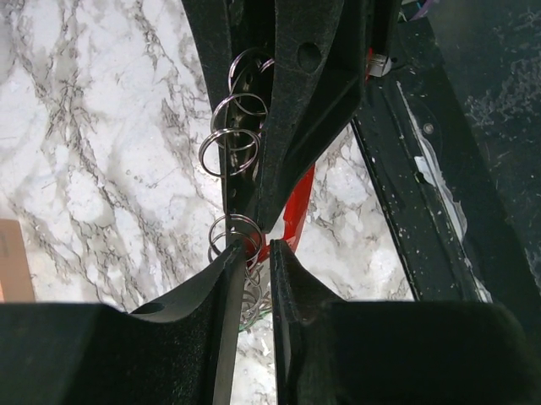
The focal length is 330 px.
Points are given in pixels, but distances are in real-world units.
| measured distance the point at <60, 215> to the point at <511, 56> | 576 mm. |
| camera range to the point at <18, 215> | 397 mm. |
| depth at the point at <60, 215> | 395 mm. |
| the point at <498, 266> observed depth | 366 mm. |
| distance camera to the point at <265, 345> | 367 mm. |
